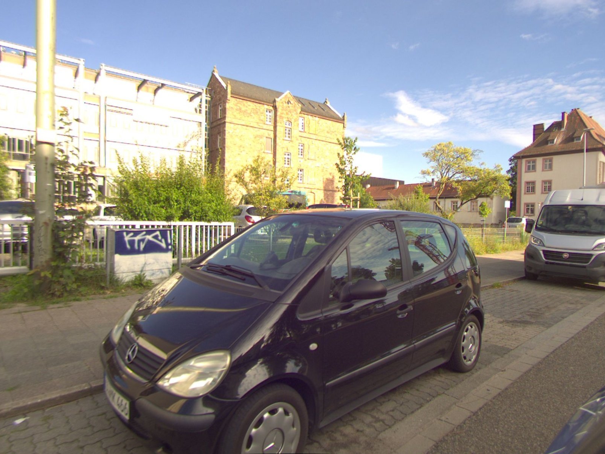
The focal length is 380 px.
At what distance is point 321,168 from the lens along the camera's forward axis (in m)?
60.9

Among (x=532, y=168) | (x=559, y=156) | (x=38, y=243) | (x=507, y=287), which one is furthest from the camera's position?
(x=532, y=168)

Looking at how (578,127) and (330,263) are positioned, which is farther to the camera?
(578,127)

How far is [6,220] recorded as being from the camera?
6.83m

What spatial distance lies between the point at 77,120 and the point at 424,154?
16.4 metres

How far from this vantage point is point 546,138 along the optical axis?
5995 centimetres

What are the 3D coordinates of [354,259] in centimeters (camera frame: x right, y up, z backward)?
(61, -37, -441)

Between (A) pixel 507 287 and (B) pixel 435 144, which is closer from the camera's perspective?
(A) pixel 507 287

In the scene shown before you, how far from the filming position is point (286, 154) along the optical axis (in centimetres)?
5588

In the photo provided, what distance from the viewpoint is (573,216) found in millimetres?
10807

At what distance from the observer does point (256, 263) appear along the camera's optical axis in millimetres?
3878

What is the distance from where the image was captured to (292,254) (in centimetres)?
327

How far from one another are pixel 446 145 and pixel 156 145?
3524cm

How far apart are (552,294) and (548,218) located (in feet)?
12.7

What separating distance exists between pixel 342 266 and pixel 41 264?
475cm

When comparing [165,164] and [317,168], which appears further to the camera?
[317,168]

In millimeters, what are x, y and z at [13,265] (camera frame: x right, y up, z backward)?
(-5496, -702, -6962)

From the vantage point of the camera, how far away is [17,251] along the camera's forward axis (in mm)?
5816

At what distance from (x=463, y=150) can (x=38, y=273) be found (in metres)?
17.4

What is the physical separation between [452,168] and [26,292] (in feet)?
61.6

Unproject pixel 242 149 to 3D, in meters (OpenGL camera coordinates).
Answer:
(-8.31, 10.36, -51.86)

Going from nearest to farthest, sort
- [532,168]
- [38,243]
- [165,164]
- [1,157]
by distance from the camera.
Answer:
1. [38,243]
2. [165,164]
3. [1,157]
4. [532,168]

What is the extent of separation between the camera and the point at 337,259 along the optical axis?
183 inches
